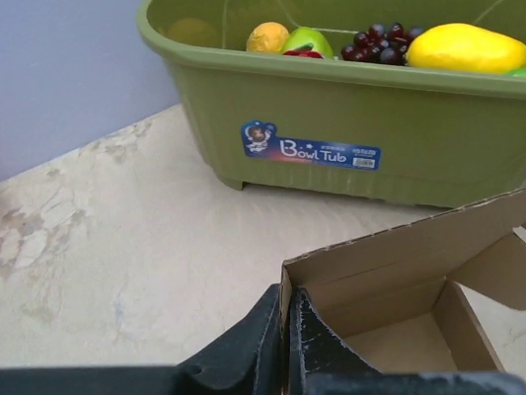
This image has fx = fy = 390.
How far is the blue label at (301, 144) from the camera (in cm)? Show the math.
True size ≈ 11.8 cm
Edge pixels: (242, 137), (380, 155)
Apparent size = √((380 - 242)² + (155 - 137)²) = 139 px
Distance = focal length × true size / apparent size = 390 × 11.8 / 139 = 33.1 cm
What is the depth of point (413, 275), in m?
0.22
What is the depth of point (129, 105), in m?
0.46
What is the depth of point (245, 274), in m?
0.35
